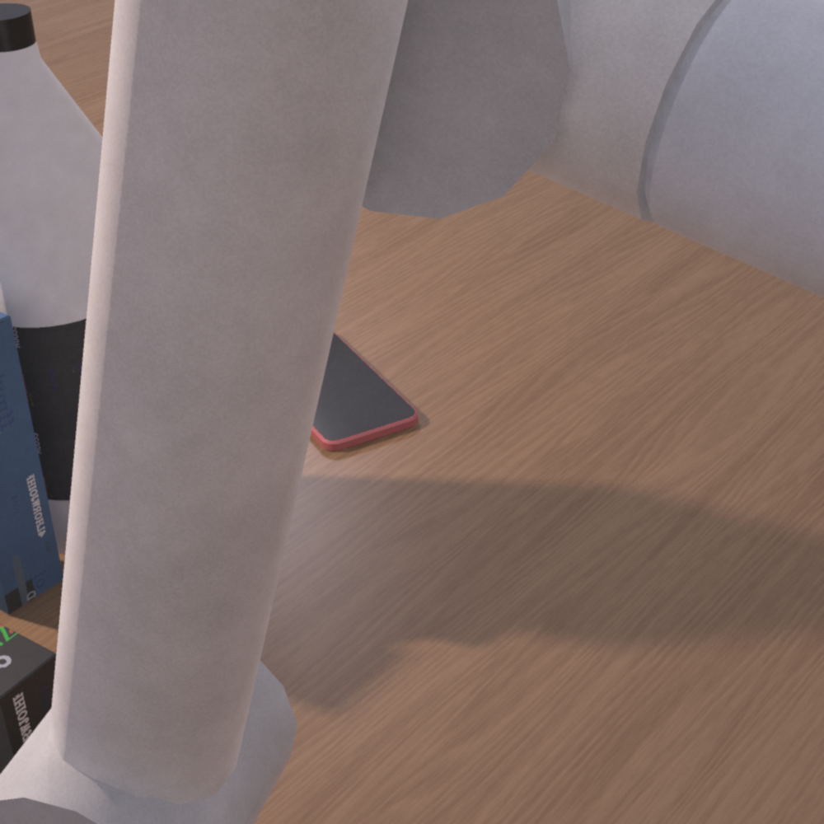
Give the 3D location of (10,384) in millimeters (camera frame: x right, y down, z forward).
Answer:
(-210, -14, 708)

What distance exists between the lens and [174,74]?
0.273m

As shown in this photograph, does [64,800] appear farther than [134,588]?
Yes

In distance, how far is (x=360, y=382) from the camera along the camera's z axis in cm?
95.1

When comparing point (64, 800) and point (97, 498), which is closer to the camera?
point (97, 498)

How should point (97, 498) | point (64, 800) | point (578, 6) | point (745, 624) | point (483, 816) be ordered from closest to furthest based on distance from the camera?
point (578, 6), point (97, 498), point (64, 800), point (483, 816), point (745, 624)

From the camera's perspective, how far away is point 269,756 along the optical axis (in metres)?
0.460

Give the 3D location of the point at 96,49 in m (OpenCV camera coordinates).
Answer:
(-0.377, -0.433, 1.617)

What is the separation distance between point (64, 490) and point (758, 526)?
0.413m

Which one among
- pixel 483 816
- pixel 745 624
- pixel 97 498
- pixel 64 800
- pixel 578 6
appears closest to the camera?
pixel 578 6

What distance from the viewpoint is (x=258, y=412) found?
0.326 meters

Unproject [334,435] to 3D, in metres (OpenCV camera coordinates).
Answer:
(-0.051, 0.016, 0.895)

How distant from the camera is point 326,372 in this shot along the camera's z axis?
0.964 meters

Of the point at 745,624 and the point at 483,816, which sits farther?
the point at 745,624

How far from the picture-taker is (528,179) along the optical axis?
1268mm

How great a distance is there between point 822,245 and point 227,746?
23.8cm

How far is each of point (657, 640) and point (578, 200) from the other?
0.582 metres

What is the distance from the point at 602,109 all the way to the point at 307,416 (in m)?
0.108

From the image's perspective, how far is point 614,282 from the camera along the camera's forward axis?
1.090 metres

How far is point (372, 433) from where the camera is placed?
35.43 inches

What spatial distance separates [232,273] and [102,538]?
0.095 m

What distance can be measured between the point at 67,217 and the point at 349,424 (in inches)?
10.66

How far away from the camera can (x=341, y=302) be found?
3.506ft
